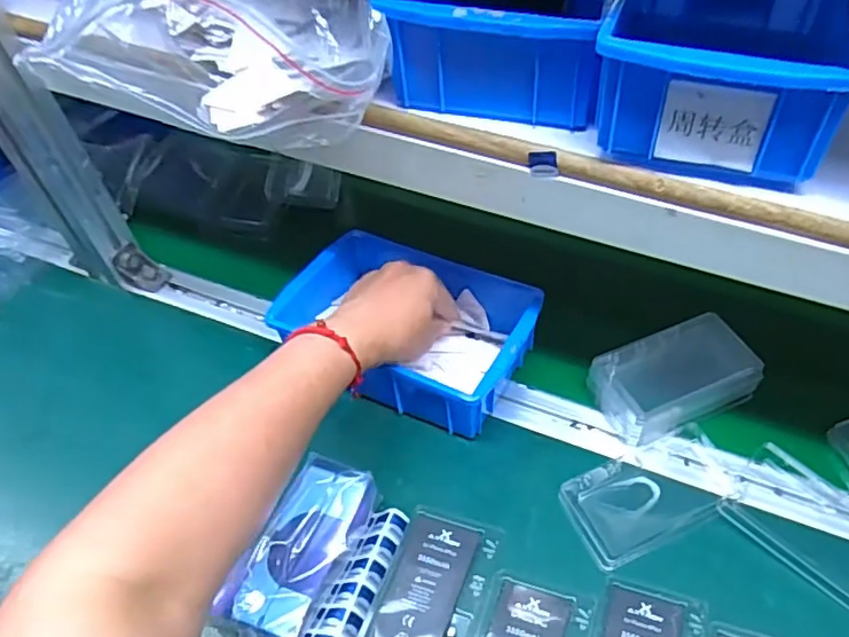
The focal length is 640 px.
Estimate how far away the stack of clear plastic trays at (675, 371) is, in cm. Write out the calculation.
Endpoints: (600, 412), (748, 345)
Actual span ≈ 13.8 cm
Apparent span = √((748 - 600)² + (412 - 345)²) = 162 px
Distance = focal length × actual span / apparent span = 640 × 13.8 / 162 = 54.5 cm
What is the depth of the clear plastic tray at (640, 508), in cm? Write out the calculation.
Endpoints: (597, 564), (718, 494)
Actual span ≈ 11.0 cm
Apparent span = √((718 - 597)² + (564 - 494)²) = 140 px
Distance = focal length × actual span / apparent span = 640 × 11.0 / 140 = 50.3 cm
